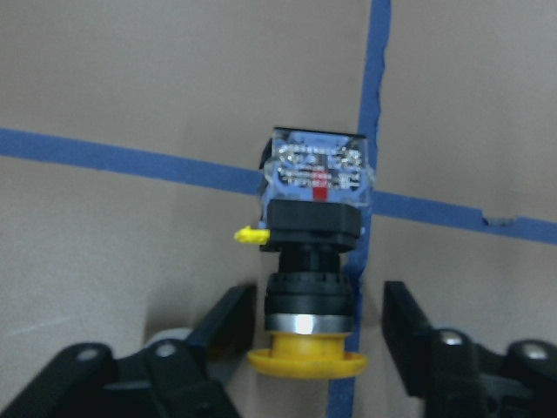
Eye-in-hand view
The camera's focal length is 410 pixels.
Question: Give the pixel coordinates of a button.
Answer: x=313, y=252

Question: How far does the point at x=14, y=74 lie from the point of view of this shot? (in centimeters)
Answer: 15.0 centimetres

